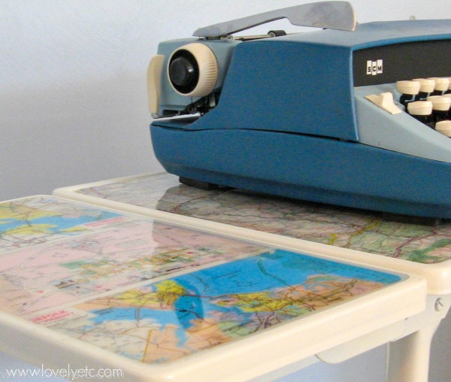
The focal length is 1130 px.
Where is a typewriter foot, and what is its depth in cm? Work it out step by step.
Location: (198, 183)
Endpoints: (179, 180), (219, 188)
Span in the image = √((219 − 179)² + (188 − 180)²) = 41 px
Physical span ≈ 3.3 cm
Distance = focal length × physical span ÷ span in the image = 1130 × 3.3 ÷ 41 = 91.0 cm
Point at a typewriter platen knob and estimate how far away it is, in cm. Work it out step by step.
Location: (193, 70)
Endpoints: (192, 43), (194, 96)
Span in the image = √((194 − 192)² + (96 − 43)²) = 53 px
Physical span ≈ 4.0 cm
Distance = focal length × physical span ÷ span in the image = 1130 × 4.0 ÷ 53 = 85.3 cm
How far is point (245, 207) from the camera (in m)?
0.854
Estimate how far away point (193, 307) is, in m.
0.636
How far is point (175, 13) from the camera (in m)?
1.172
